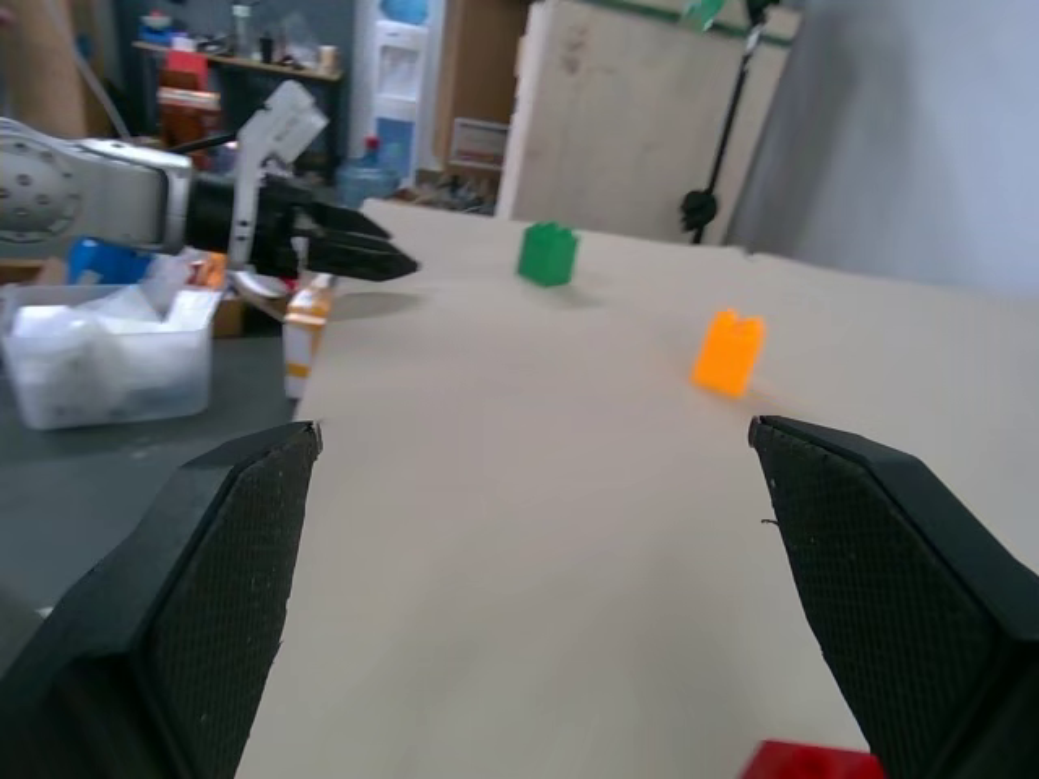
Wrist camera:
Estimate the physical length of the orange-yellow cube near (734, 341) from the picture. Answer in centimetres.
It's 4.4 cm long.

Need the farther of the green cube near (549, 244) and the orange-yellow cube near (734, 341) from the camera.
The green cube is further away.

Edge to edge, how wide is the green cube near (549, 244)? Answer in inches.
I'd say 1.7 in.

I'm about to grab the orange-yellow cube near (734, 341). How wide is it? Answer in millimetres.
30 mm, roughly.

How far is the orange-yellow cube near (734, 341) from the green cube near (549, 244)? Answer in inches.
It comes to 7.1 in.

